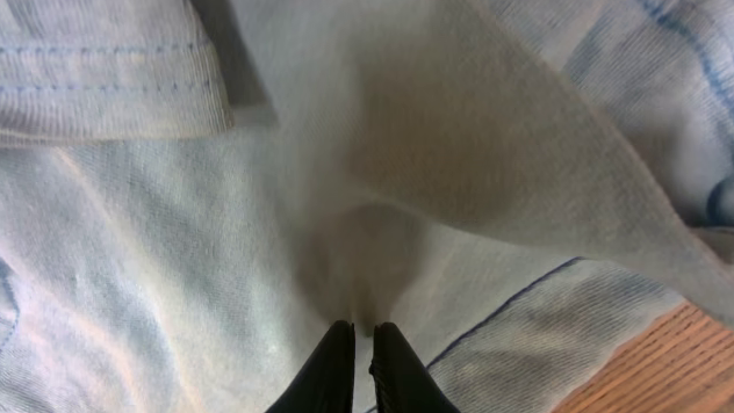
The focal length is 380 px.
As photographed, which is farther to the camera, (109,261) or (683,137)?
(109,261)

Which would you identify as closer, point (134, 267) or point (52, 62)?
point (52, 62)

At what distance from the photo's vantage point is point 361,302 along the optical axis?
103 millimetres

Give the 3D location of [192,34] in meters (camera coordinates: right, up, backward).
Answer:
(-0.038, 0.037, -0.080)

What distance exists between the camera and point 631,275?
98mm

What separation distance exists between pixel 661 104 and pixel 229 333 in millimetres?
123

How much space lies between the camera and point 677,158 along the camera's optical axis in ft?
0.29

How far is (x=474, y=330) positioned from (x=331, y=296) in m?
0.04

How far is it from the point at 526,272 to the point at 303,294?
0.06m

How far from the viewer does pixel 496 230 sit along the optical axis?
0.309ft

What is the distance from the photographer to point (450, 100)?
8.6 cm

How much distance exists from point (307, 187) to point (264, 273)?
2.7cm

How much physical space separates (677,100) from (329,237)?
0.09 metres

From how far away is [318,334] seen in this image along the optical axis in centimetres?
10.7

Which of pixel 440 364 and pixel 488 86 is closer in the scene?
pixel 488 86

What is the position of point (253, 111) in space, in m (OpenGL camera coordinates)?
(-0.027, 0.023, -0.091)

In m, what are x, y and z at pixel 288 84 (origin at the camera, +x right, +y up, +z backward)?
(-0.018, 0.029, -0.088)

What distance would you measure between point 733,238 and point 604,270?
27 mm

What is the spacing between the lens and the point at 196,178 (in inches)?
3.74

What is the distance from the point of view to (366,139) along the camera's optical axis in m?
0.09

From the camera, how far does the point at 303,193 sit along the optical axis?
9.5 centimetres
